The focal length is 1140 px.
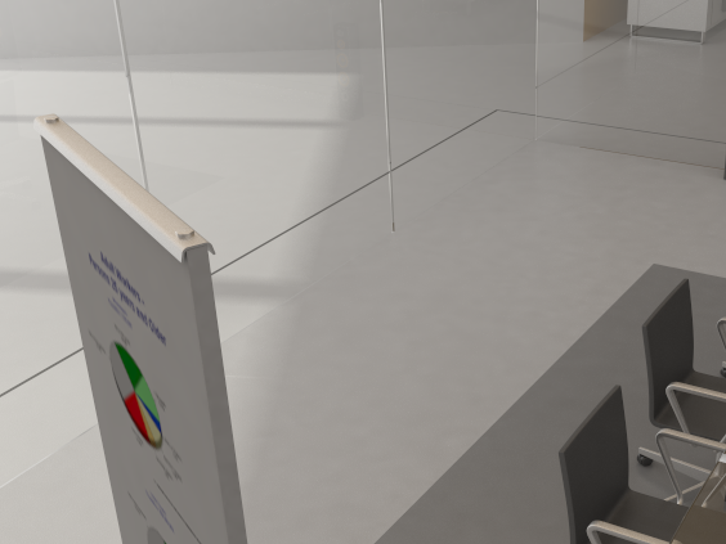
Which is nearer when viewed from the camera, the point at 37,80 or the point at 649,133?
the point at 37,80

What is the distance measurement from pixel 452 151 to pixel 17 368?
3412 mm

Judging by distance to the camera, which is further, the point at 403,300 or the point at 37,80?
the point at 403,300

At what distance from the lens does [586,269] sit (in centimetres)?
614

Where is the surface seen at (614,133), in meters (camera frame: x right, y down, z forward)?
(1.71, -0.94, 7.73)

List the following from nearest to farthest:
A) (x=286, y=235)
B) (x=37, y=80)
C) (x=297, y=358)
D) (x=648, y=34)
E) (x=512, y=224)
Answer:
1. (x=37, y=80)
2. (x=297, y=358)
3. (x=286, y=235)
4. (x=512, y=224)
5. (x=648, y=34)

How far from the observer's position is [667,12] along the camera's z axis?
721 cm

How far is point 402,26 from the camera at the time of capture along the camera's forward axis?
21.0ft

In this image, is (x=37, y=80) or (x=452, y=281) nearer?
(x=37, y=80)

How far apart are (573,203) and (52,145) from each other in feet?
17.8

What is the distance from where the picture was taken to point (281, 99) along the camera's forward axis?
5632 millimetres

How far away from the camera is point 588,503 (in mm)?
3351

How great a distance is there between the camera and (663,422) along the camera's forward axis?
3963 millimetres

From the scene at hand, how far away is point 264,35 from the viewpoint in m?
5.44

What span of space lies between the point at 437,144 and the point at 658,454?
3083mm

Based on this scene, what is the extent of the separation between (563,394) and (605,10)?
3399mm

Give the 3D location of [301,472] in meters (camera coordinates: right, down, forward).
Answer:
(-0.24, 0.81, 4.57)

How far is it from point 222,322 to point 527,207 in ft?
7.50

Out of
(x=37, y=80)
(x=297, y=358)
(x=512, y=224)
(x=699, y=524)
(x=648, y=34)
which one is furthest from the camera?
(x=648, y=34)

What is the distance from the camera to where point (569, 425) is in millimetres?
4753

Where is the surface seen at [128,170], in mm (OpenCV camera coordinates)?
(-981, -423, 4868)

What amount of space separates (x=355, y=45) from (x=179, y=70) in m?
1.33

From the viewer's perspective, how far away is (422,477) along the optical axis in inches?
177
